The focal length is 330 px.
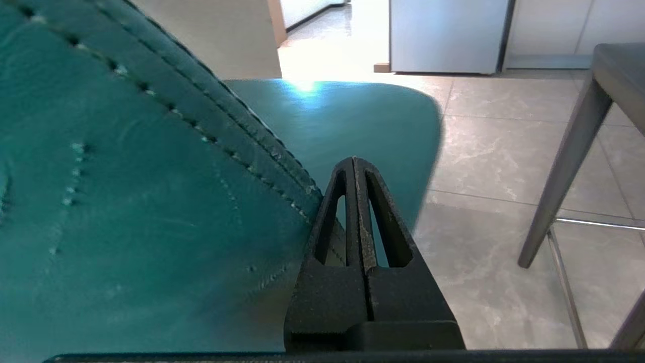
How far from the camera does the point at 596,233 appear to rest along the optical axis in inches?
38.27

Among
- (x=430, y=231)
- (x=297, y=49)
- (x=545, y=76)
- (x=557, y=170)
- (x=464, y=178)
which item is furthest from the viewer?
(x=297, y=49)

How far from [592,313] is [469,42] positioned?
5.204ft

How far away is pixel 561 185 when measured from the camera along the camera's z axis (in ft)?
2.371

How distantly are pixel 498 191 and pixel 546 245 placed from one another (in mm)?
263

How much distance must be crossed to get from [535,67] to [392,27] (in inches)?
34.99

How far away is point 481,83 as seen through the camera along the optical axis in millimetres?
1890

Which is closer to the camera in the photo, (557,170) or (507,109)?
(557,170)

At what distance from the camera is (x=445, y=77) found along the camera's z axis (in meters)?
2.019

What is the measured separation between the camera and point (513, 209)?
1085 millimetres

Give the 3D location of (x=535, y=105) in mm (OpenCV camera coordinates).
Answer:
(1053, -380, 1611)

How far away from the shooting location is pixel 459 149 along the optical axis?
1392mm

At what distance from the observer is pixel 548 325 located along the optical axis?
77.4 centimetres

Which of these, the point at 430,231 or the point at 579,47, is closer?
the point at 430,231

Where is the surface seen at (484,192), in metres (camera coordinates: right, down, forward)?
(0.574, 0.038, 1.163)

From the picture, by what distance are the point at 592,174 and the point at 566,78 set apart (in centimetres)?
90.4

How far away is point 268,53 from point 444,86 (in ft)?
4.110

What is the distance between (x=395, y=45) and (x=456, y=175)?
3.815 feet

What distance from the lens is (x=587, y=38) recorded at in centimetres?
175.8

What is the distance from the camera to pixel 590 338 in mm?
740

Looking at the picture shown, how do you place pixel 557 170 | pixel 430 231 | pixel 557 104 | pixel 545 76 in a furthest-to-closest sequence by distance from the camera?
1. pixel 545 76
2. pixel 557 104
3. pixel 430 231
4. pixel 557 170

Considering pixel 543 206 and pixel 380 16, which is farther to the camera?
pixel 380 16

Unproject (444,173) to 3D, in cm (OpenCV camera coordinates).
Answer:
(46.9, -3.4, 127.7)
